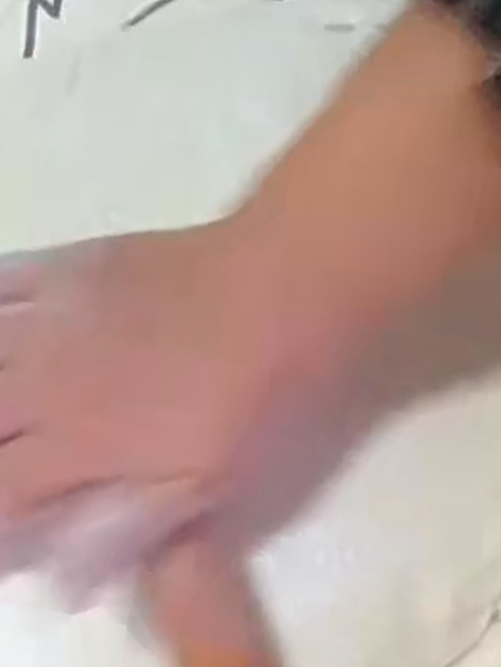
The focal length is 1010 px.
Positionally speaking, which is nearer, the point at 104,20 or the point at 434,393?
the point at 434,393

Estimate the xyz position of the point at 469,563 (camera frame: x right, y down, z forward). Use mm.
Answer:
(69, 73, 342)

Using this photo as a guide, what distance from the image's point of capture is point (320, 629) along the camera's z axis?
0.330 meters

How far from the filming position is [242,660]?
0.320m

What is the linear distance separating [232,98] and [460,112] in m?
0.124

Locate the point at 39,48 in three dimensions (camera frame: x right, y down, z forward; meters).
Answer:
(-0.084, -0.114, 0.390)

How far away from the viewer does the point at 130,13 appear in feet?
1.299

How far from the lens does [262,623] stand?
0.327m

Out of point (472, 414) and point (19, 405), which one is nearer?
point (19, 405)

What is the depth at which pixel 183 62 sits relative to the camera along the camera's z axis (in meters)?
0.393

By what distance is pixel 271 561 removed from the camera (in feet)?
1.100

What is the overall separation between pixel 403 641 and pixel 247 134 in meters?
0.186

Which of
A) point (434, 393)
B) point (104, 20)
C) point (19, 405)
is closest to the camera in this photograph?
point (19, 405)

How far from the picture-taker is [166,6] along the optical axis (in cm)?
39.8

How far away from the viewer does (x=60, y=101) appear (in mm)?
383

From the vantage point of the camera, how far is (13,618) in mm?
327

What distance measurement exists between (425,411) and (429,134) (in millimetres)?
103

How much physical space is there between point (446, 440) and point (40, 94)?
19.7cm

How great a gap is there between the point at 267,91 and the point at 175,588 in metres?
0.189

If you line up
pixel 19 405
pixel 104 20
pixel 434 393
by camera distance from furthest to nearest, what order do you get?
1. pixel 104 20
2. pixel 434 393
3. pixel 19 405

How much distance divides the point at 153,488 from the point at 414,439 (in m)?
0.099

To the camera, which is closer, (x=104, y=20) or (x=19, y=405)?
(x=19, y=405)

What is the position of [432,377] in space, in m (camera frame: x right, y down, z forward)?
(0.061, 0.014, 0.353)
